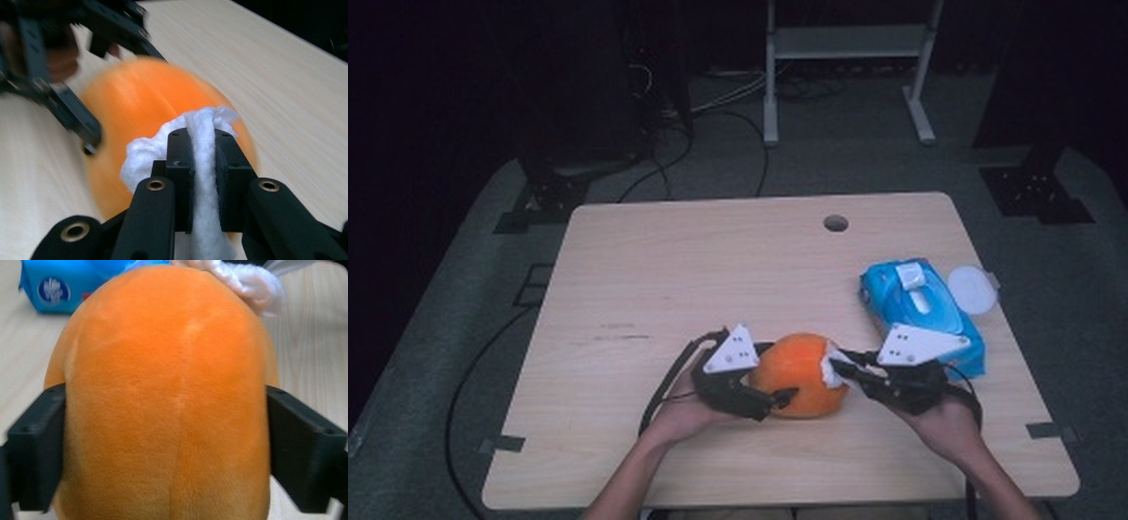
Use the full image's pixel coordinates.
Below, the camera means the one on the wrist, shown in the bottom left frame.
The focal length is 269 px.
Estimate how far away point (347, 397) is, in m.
0.207
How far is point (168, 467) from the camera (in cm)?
6.8
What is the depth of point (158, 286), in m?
0.085
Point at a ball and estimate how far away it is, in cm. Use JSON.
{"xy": [167, 387], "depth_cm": 7.0}
